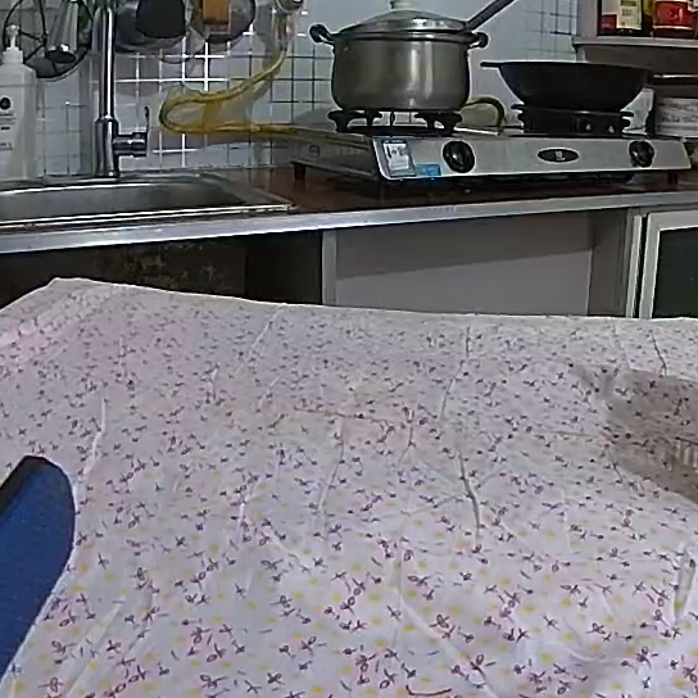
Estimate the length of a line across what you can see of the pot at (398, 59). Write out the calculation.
Real size ≈ 18.8 cm
Opposite edges: (416, 4), (430, 112)
Size in the image = √((430 − 416)² + (112 − 4)²) = 109 px
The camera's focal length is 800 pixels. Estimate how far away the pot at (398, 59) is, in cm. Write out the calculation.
Depth = focal length × real size ÷ size in the image = 800 × 18.8 ÷ 109 = 138.0 cm
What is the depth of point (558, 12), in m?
1.932
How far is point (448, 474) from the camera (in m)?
0.361
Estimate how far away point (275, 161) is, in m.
1.585
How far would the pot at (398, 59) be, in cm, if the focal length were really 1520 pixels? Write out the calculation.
Depth = focal length × real size ÷ size in the image = 1520 × 18.8 ÷ 109 = 262.2 cm
